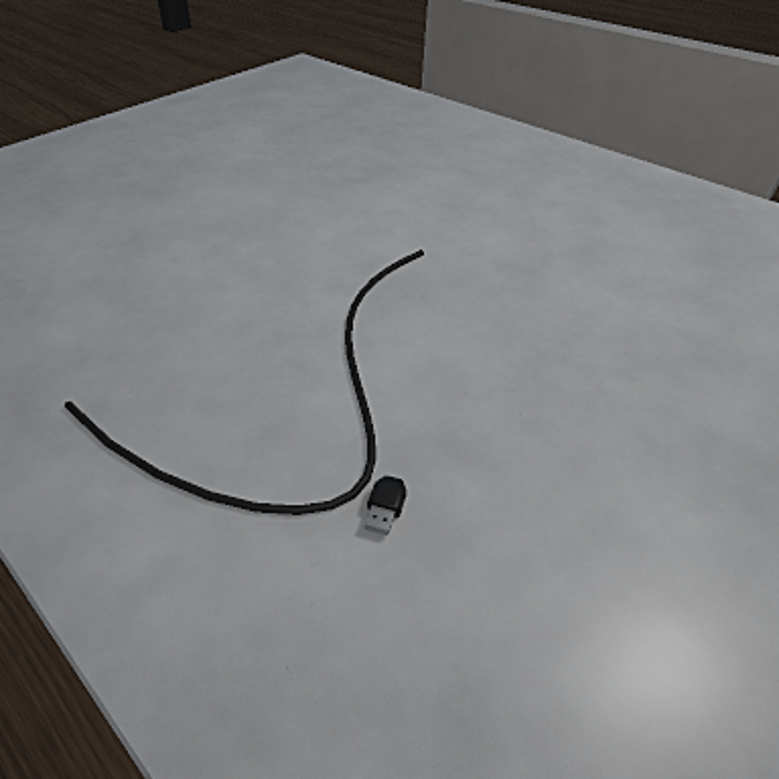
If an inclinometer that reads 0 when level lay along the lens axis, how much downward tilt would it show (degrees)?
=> 45
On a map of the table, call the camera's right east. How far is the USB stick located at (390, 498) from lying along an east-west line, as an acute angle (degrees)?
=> 74
